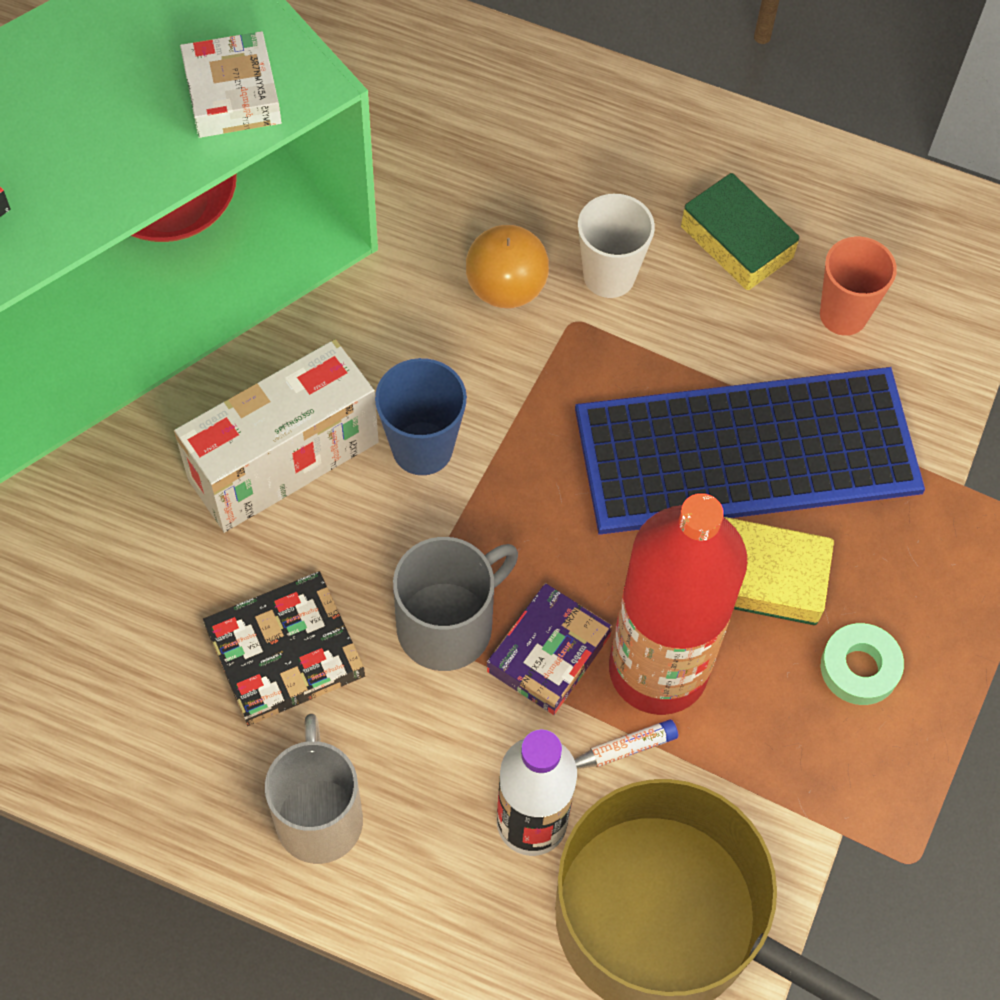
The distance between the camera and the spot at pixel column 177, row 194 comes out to one hundred fifty-two centimetres.
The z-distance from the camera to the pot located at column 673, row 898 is one hundred fifty-two centimetres.
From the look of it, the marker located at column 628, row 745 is one hundred fifty-six centimetres from the camera.
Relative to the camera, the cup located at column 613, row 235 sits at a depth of one hundred seventy-seven centimetres.
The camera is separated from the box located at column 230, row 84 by one hundred fifty-four centimetres.
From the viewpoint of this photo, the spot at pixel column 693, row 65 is three hundred three centimetres away.
